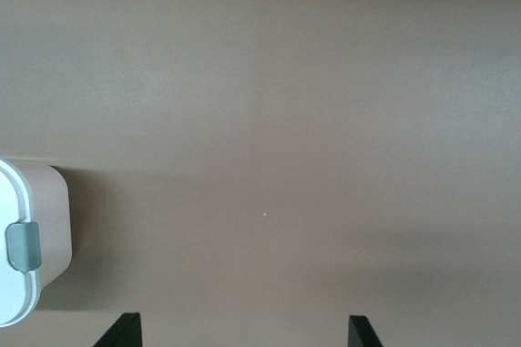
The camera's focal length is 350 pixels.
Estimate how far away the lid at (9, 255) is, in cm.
47.4
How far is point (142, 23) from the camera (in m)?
0.56
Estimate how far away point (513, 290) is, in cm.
62.9
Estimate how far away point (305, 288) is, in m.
0.63
